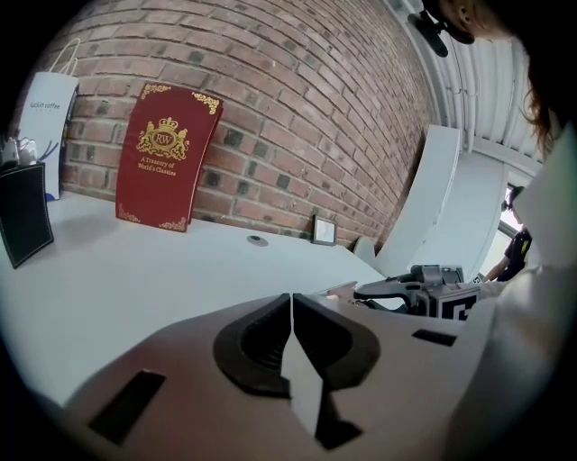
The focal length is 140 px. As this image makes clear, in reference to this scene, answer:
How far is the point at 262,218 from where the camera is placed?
42.9 cm

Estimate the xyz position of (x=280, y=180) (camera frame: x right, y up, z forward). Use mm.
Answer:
(-24, 150, 401)

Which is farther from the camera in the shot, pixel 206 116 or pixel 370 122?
pixel 370 122

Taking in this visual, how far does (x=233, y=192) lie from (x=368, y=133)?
60.2cm

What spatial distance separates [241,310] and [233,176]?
13.47 inches

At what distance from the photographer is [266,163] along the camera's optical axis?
35.8 centimetres

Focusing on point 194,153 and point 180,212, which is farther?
point 180,212

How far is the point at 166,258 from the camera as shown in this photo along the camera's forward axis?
0.167 metres

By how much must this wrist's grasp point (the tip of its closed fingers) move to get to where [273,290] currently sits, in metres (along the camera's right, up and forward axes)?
(-0.033, -0.048, 0.104)

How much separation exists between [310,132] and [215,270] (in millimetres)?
447

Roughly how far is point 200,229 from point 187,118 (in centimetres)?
23.1

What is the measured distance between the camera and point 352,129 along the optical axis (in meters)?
0.427

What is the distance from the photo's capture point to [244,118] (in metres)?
0.277

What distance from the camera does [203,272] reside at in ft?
0.602

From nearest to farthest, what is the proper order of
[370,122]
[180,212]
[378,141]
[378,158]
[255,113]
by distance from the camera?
1. [180,212]
2. [255,113]
3. [370,122]
4. [378,141]
5. [378,158]

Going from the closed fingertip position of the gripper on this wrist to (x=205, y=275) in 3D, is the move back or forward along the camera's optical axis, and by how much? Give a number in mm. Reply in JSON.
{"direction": "forward", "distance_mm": 71}

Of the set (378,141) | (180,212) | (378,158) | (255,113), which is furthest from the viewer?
(378,158)

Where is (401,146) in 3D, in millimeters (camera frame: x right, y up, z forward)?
(704, 521, 623)

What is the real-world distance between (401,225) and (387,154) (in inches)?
20.72

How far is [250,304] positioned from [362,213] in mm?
759

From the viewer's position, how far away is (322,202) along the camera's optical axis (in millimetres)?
516

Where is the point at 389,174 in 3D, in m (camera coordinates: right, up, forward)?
(0.606, 0.332, 0.671)

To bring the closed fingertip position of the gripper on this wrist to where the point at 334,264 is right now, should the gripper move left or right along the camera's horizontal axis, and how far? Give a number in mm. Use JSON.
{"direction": "right", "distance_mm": 139}

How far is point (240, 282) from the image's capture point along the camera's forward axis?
0.201m

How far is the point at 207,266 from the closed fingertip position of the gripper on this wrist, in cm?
16.6

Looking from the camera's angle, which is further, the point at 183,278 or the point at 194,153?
the point at 194,153

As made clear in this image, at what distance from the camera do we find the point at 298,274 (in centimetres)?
28.8
